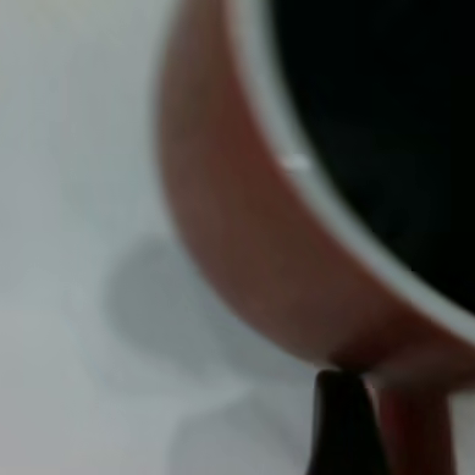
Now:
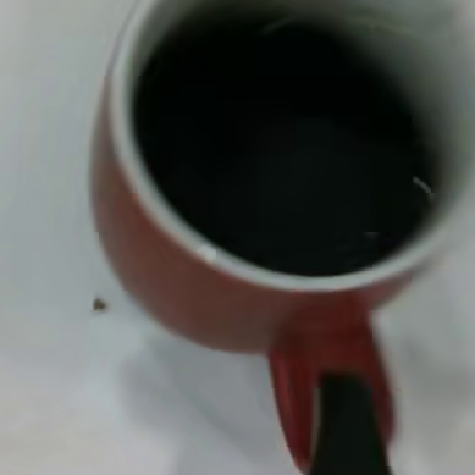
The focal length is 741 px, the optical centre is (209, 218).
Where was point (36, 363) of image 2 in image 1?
out of view
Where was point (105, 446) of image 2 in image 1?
out of view
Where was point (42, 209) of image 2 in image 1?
out of view
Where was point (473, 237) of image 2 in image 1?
out of view
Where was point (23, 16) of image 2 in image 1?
out of view
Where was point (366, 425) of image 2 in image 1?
on the gripper
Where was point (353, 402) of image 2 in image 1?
on the gripper
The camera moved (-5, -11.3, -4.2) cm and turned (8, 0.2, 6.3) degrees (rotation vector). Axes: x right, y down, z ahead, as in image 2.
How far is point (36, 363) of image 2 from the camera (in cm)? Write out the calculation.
Same point in image 1: out of view, so can't triangulate
Depth ≈ 21.6 cm
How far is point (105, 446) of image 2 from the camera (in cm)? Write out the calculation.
Same point in image 1: out of view, so can't triangulate
Depth ≈ 21.5 cm
